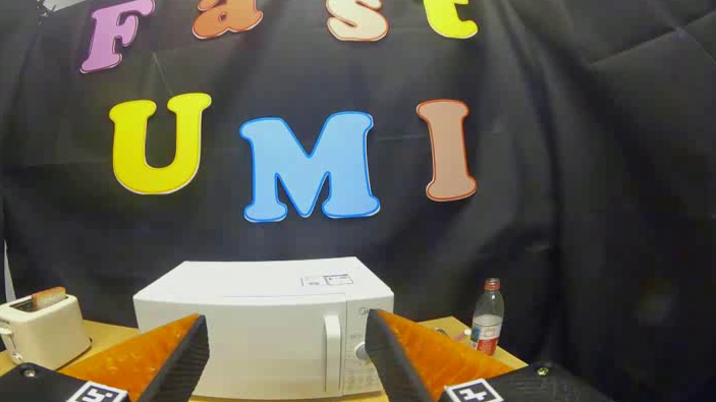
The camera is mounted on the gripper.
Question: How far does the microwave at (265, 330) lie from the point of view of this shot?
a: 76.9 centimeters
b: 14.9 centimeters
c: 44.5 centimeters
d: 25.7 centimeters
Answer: c

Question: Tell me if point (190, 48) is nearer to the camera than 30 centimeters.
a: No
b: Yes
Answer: a

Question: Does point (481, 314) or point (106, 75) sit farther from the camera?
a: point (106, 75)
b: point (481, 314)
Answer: a

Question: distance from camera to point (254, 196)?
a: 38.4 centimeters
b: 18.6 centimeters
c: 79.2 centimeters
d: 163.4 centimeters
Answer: c

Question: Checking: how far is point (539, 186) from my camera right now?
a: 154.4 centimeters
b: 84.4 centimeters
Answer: b

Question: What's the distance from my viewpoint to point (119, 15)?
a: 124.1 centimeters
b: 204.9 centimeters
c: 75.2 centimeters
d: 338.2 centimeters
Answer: c

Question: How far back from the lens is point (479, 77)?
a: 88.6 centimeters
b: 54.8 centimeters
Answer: a

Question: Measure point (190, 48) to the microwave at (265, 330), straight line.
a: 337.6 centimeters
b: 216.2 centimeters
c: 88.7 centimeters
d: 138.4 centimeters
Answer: c

